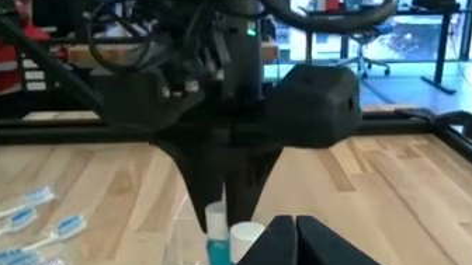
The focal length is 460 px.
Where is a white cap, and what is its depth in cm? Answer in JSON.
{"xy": [215, 209], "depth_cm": 31.3}
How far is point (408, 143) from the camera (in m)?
0.694
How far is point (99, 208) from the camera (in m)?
0.517
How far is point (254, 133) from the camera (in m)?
0.278
